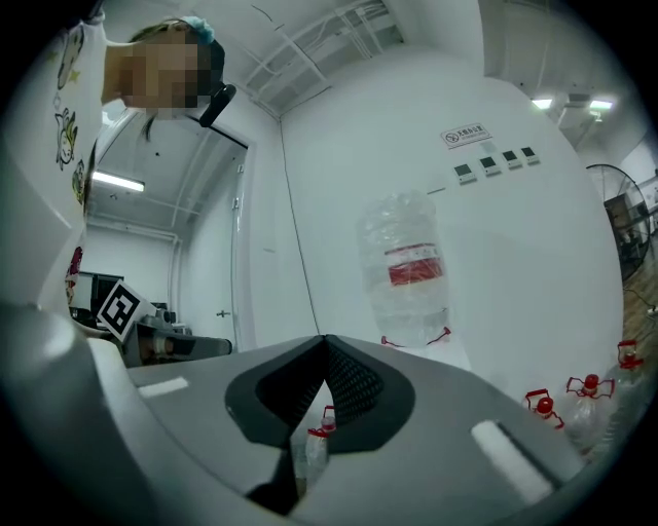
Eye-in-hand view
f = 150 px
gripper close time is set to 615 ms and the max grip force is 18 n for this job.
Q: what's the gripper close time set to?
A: the gripper close time is set to 615 ms.
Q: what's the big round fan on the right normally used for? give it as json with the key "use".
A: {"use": "moving air to cool a room"}
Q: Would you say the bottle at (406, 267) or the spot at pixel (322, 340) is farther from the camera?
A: The bottle at (406, 267).
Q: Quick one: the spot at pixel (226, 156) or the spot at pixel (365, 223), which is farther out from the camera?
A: The spot at pixel (226, 156).
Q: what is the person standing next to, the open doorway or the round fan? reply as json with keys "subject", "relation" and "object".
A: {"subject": "person", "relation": "next to", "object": "open doorway"}
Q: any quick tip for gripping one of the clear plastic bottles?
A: grip gently, don't crush it
